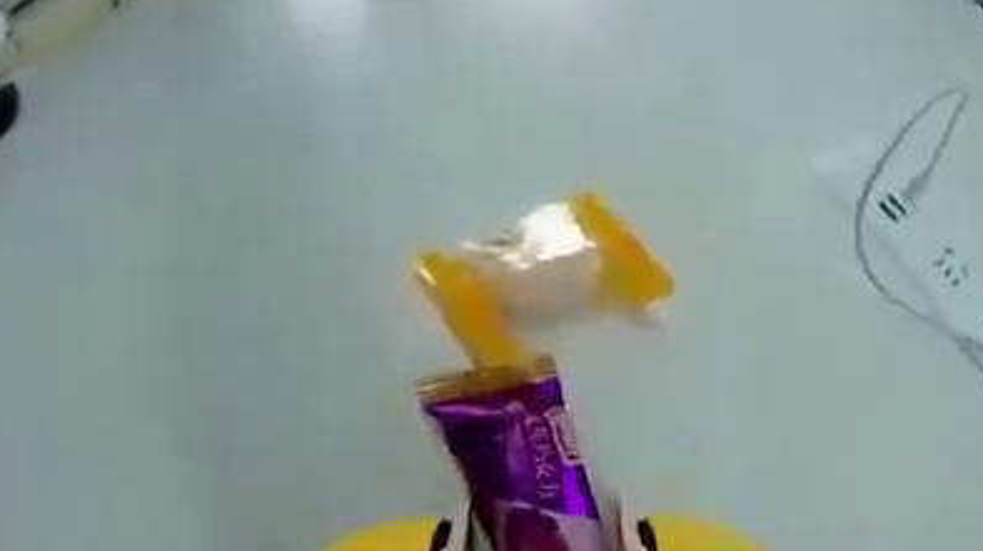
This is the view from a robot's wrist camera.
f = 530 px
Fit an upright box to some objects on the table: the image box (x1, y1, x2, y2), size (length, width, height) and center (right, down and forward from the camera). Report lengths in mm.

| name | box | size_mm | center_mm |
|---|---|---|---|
| yellow snack package | [414, 192, 674, 367] | [72, 44, 24] | [15, 2, 171] |

